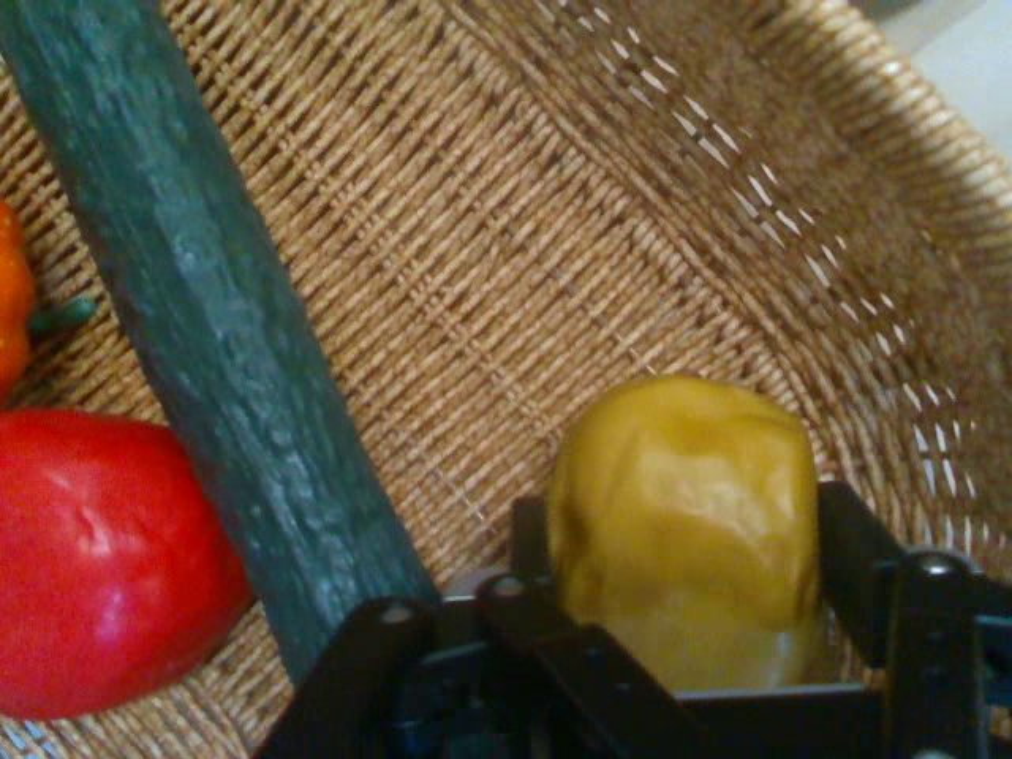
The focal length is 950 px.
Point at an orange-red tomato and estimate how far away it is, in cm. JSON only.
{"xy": [15, 324], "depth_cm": 22.3}
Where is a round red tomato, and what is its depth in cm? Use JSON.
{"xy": [103, 562], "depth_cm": 20.0}
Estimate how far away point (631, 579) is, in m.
0.172
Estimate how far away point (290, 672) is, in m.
0.205
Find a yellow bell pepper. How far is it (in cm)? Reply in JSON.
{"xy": [687, 522], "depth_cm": 16.9}
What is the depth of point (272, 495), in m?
0.201
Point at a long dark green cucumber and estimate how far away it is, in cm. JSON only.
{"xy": [206, 364], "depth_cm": 20.4}
